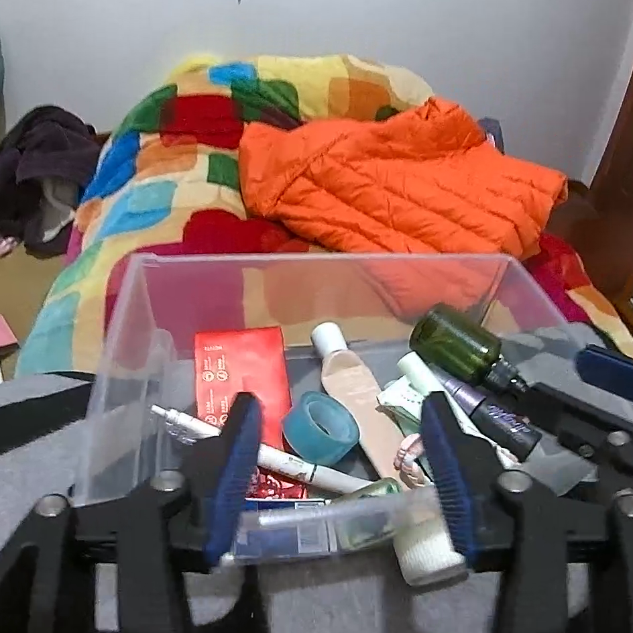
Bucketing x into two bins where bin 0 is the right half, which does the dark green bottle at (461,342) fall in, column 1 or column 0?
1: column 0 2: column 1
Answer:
1
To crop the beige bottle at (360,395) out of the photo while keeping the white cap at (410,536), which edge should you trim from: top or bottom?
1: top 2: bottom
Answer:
1
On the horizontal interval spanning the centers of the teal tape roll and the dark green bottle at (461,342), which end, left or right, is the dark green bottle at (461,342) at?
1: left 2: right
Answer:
2
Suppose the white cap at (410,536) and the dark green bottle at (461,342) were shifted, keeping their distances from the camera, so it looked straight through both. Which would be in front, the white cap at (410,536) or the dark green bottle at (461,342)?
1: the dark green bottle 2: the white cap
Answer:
2
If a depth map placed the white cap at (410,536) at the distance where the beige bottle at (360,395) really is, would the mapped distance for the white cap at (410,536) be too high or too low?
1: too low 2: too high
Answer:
2
